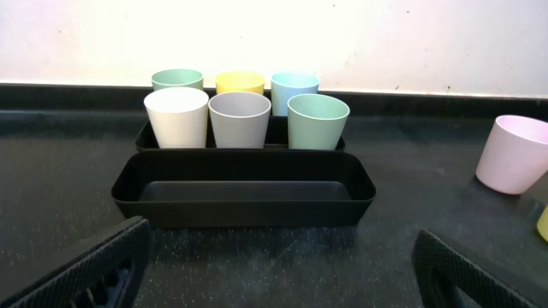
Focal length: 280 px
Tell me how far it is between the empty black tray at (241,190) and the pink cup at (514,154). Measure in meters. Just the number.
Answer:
0.325
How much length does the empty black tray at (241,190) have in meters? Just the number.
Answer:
0.262
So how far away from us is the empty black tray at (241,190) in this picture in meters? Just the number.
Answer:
0.333
